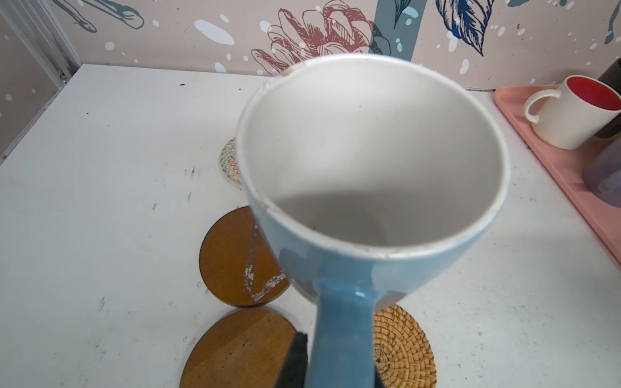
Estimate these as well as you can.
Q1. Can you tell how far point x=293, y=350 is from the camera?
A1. About 0.078 meters

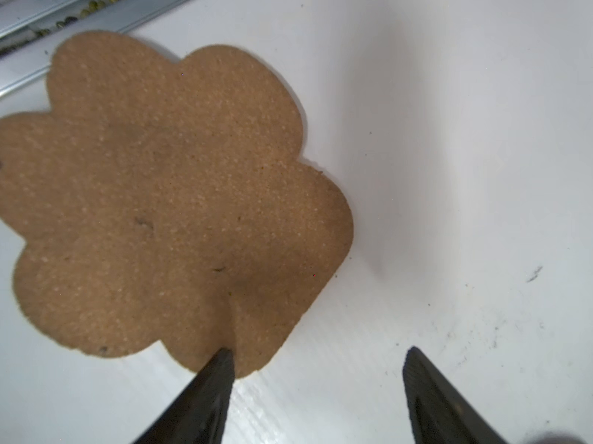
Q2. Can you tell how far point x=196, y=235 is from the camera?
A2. About 0.097 meters

